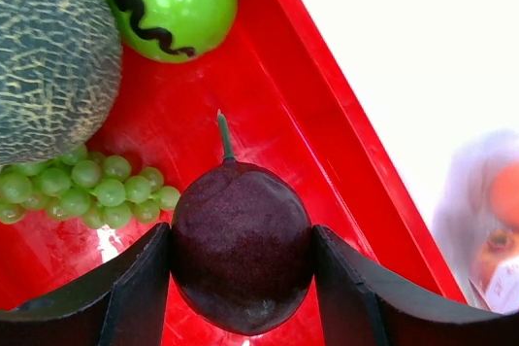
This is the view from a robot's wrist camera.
(1) open gripper how much for the dark purple fruit, in centimetres? Use a full sentence.
Solution: Edge to edge, the dark purple fruit spans 5.4 cm.
(2) How far from the camera would you say the dark purple fruit is, in centimetres? Use a full sentence.
Solution: The range from the camera to the dark purple fruit is 12.7 cm.
(3) How far is the dark purple fruit located at [242, 264] from the netted melon located at [30, 49], in centimetres? Use a full sentence.
Solution: distance from the dark purple fruit located at [242, 264] to the netted melon located at [30, 49] is roughly 12.6 cm
(4) Can you tell how far the netted melon is from the camera, in centimetres? Use a full sentence.
Solution: From the lens, the netted melon is about 15.7 cm away.
